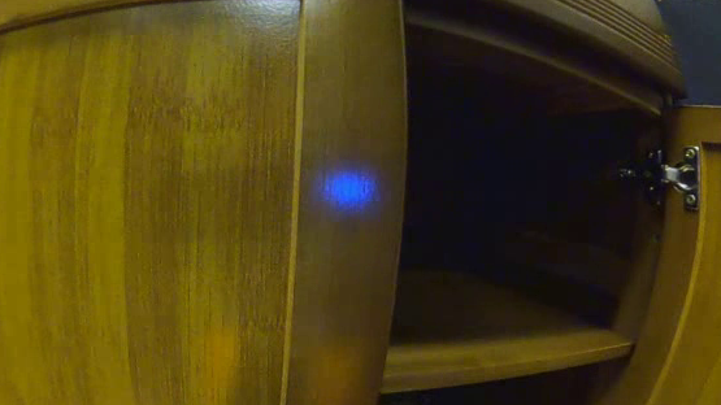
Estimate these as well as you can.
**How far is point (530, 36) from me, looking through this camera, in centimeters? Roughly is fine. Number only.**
20

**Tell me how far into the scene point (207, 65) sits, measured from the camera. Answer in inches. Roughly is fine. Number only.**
6

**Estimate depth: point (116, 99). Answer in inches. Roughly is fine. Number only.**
5

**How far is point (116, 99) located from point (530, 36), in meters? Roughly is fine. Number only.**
0.21

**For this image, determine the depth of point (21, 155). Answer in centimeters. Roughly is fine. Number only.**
13

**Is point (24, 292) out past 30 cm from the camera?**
no

